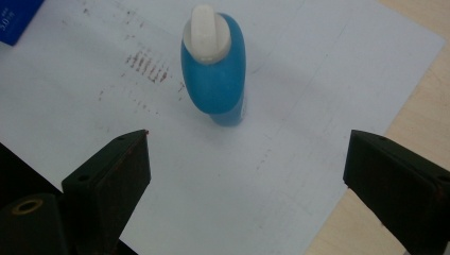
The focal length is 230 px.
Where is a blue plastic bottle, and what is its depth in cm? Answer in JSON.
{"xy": [212, 47], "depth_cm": 15.4}
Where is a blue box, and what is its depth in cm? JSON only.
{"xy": [12, 13], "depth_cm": 36.2}
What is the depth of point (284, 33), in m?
0.344
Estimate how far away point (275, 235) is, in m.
0.322
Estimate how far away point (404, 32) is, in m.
0.327
